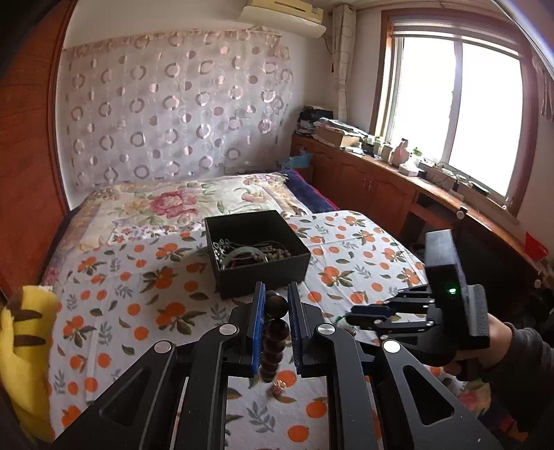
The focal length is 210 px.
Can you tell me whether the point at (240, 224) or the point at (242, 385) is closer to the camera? the point at (242, 385)
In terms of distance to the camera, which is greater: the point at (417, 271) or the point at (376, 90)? the point at (376, 90)
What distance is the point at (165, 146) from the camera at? 1658 millimetres
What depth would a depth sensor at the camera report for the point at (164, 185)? 1197 millimetres
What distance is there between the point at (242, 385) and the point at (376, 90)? 2244 millimetres
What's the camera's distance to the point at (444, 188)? 1186 millimetres
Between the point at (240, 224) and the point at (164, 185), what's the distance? 1104 millimetres
